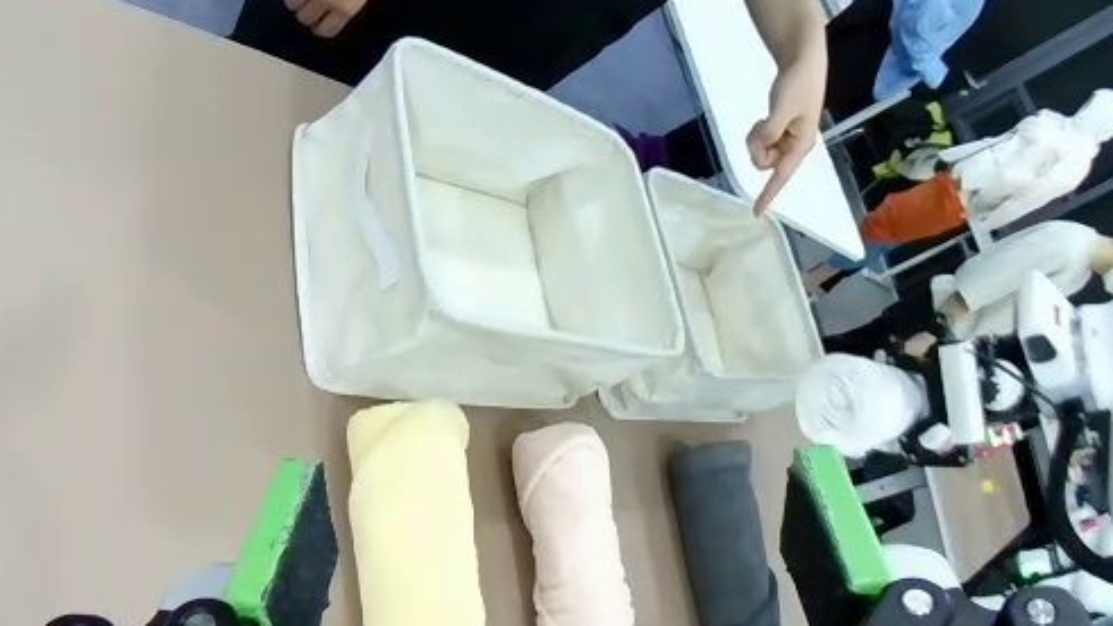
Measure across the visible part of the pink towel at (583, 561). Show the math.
Real size: about 6.5 cm
Endpoints: (535, 569), (620, 556)
Size in the image = sqrt((620 - 535)^2 + (569 - 556)^2) = 86 px
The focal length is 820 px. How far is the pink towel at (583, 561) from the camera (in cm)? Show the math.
Distance = focal length * real size / size in the image = 820 * 6.5 / 86 = 62.0 cm
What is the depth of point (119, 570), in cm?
38.6
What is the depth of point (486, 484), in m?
0.620
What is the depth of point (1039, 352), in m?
0.546
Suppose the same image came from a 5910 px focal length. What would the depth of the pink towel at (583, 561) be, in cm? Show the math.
Distance = focal length * real size / size in the image = 5910 * 6.5 / 86 = 446.7 cm
